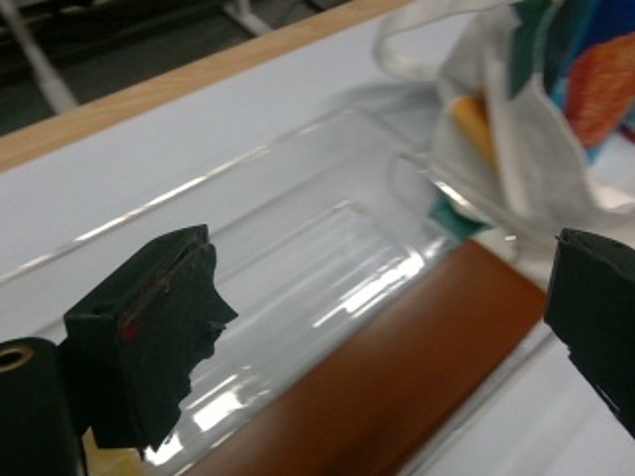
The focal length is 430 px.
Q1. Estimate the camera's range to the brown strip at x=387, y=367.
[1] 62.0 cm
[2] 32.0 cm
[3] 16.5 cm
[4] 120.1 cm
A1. 3

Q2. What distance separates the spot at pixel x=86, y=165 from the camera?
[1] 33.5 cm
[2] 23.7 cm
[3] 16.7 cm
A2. 1

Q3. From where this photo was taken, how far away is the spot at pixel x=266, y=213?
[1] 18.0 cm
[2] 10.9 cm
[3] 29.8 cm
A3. 3

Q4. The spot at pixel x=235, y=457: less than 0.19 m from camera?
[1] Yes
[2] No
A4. 1

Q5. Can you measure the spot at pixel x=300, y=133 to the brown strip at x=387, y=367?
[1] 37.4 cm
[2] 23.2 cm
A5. 2

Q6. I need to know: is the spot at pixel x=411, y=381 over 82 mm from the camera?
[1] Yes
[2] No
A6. 1

